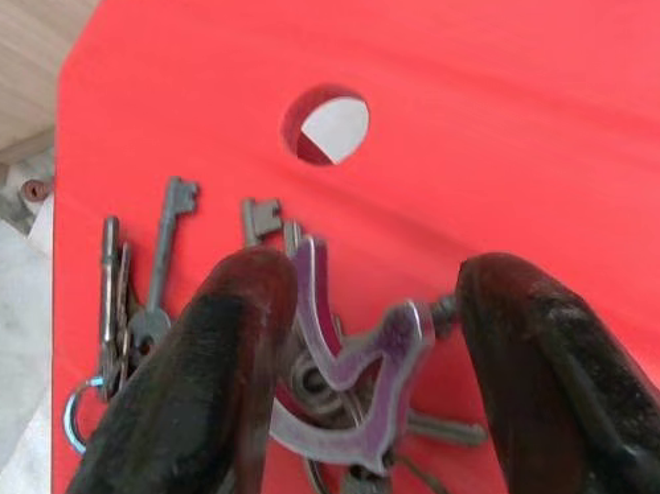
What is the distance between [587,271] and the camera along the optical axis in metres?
0.114

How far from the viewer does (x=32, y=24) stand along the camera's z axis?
2.136 ft

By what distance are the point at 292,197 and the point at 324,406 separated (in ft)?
0.214

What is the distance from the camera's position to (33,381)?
0.858 meters

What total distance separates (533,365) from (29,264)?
102.6 centimetres

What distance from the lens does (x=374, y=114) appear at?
158 mm

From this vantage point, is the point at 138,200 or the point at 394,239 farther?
the point at 138,200

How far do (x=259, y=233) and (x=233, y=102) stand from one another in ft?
0.191

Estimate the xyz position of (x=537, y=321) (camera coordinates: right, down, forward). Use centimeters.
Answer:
(2.8, 1.0, 6.9)

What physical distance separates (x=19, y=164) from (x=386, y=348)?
1044mm

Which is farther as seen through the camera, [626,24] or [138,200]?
[138,200]

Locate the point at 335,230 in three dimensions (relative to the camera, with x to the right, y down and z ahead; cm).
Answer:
(0.2, -0.5, 15.1)

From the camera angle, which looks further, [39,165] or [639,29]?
[39,165]

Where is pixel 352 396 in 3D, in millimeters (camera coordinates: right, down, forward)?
(5, 34, 121)

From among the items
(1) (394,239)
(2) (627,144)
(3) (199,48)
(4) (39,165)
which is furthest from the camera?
(4) (39,165)

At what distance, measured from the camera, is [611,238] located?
114mm

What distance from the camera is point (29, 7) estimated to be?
24.54 inches

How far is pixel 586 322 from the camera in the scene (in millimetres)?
67

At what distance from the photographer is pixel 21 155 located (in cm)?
94.0

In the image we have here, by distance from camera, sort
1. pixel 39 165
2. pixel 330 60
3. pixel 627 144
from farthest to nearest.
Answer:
pixel 39 165
pixel 330 60
pixel 627 144

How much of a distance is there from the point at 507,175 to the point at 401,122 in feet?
0.121

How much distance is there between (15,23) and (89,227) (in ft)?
1.929

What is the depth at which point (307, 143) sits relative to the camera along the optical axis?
0.576ft
